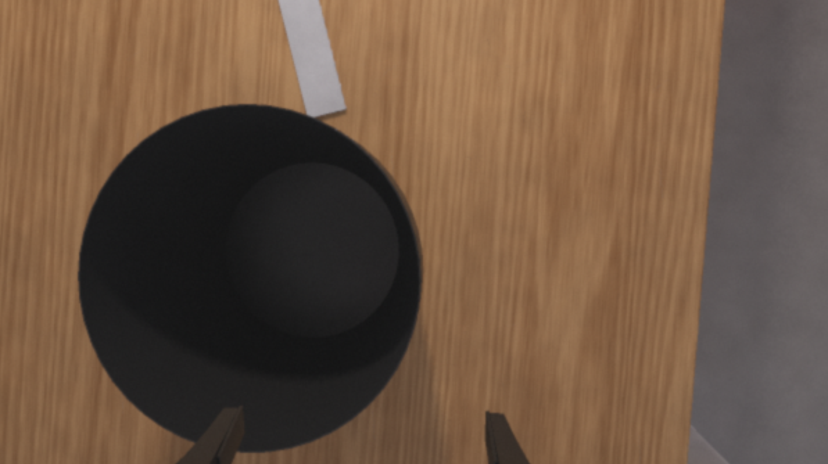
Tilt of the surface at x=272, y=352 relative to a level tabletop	74°
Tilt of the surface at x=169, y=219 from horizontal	81°
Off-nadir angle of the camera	5°
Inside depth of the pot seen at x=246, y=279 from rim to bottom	172 mm
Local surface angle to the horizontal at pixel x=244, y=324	71°
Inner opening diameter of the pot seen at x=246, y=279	205 mm
